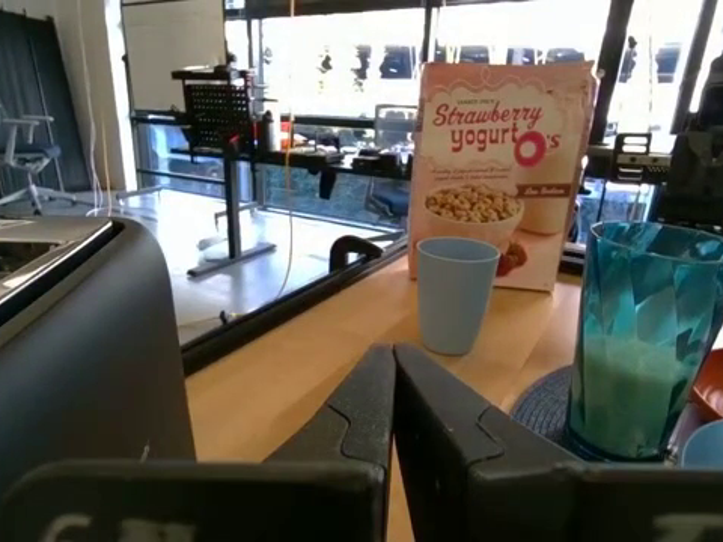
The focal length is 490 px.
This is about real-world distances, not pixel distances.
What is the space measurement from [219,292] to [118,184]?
8.520ft

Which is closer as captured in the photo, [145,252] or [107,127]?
[145,252]

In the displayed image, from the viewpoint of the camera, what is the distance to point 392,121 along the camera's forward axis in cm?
321.5

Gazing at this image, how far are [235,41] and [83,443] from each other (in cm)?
431.3

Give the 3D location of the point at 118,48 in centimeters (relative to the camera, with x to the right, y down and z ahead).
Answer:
(-215.4, -196.4, 422.0)

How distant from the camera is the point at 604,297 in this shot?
12.17 inches

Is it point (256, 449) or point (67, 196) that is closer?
point (256, 449)

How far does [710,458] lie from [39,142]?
5.209 meters

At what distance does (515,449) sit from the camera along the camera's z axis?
0.062m

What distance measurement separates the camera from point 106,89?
4.311 metres

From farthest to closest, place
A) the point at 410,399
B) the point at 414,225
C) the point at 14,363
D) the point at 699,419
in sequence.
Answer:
the point at 414,225, the point at 699,419, the point at 14,363, the point at 410,399

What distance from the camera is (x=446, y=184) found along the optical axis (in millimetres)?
630

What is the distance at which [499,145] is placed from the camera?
0.608m

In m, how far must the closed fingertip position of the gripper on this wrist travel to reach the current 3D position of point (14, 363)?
0.100

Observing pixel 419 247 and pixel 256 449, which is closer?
pixel 256 449

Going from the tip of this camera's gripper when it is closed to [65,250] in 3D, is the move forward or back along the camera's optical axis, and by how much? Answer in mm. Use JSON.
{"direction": "forward", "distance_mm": 77}

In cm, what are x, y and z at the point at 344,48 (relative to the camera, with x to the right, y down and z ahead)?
(-13.4, -166.5, 366.0)

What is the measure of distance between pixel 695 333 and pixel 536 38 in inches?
131.00

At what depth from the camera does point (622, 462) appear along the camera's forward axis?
1.128ft

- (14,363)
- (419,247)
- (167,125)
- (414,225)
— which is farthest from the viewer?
(167,125)

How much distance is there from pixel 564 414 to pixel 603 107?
91.7cm

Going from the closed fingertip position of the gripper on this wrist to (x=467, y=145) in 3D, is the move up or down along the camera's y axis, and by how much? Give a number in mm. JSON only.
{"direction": "up", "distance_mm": 176}

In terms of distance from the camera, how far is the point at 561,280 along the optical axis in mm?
692

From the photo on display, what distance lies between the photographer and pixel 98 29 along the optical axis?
163.11 inches

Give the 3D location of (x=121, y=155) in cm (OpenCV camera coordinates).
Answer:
(-225.0, -107.7, 446.9)

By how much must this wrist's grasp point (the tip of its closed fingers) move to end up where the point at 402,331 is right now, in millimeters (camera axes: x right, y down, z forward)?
(38, 45, 416)

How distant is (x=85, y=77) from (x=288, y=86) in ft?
6.553
